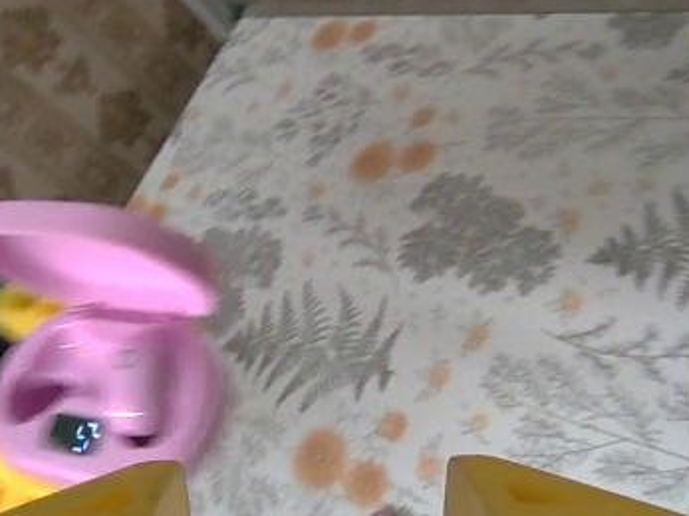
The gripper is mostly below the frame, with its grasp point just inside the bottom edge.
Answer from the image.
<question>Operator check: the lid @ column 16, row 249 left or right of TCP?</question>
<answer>left</answer>
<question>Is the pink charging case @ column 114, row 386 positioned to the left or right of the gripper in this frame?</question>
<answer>left</answer>
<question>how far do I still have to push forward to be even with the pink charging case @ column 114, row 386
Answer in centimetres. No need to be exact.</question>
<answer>roughly 6 centimetres</answer>
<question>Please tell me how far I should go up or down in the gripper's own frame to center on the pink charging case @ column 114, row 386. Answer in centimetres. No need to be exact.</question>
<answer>down by 3 centimetres</answer>
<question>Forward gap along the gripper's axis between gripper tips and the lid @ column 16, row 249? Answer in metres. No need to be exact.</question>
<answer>roughly 0.08 metres</answer>
